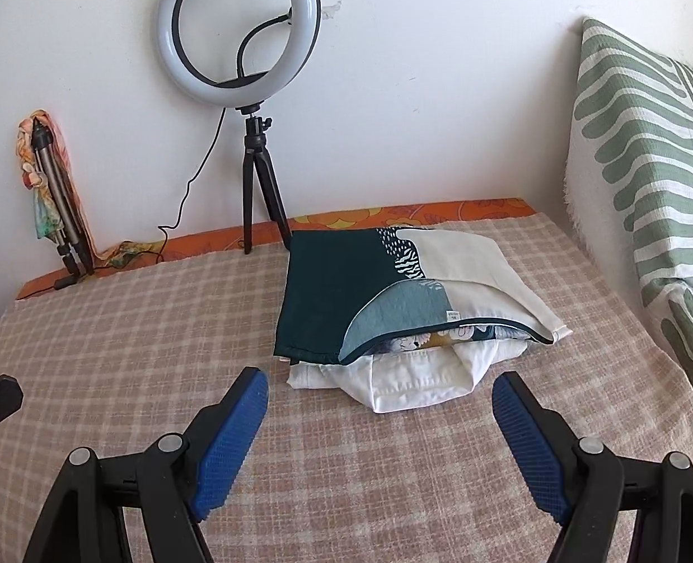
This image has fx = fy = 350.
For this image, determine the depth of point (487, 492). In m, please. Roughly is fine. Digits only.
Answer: 0.24
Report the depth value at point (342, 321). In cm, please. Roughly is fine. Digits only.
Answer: 34
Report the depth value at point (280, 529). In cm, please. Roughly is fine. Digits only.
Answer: 23
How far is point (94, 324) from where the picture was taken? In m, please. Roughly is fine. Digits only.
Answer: 0.44
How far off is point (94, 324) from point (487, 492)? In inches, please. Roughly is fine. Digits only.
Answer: 22
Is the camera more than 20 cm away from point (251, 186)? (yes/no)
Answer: Yes.
